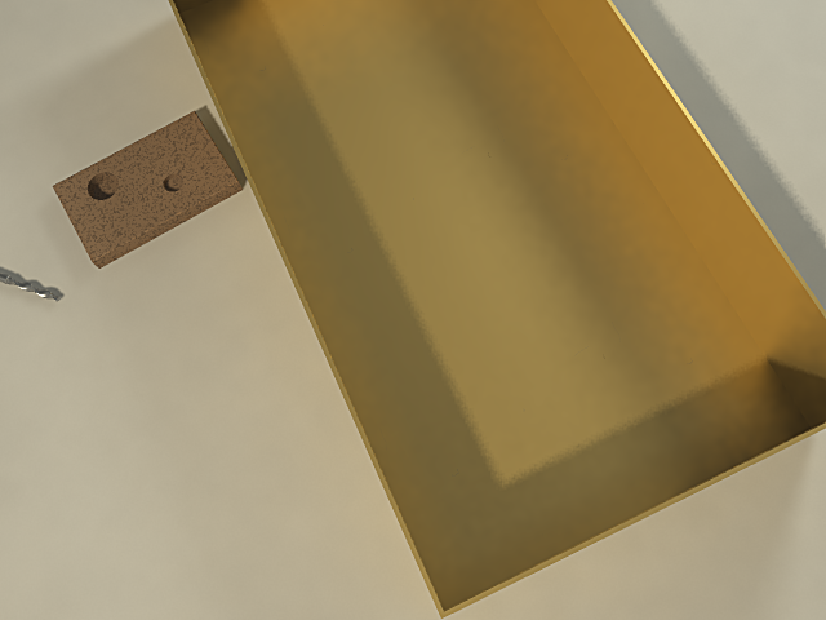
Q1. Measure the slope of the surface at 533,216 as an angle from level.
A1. about 0 degrees

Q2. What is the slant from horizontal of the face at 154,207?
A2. about 0 degrees

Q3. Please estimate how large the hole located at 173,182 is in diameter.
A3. about 1.1 cm

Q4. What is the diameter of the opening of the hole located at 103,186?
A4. about 1.7 cm

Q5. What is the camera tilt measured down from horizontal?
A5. about 70 degrees

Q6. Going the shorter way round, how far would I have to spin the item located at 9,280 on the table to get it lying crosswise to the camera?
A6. about 21 degrees

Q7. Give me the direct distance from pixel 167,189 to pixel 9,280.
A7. about 9.4 cm

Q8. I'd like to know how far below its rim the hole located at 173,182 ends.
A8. about 0.4 cm

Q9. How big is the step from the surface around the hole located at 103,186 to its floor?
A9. about 0.8 cm

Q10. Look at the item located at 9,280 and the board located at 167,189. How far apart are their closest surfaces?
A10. about 2.3 cm

